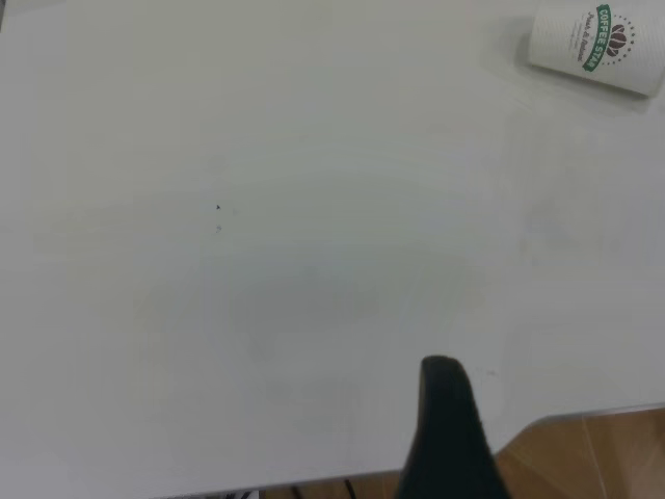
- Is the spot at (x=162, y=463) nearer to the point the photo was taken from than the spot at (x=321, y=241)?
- yes
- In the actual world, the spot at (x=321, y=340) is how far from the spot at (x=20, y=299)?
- 24.2 centimetres
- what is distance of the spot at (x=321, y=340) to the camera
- 49.4 centimetres
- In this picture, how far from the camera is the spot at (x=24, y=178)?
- 56.1 centimetres
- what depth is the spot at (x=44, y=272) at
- 52.1 centimetres
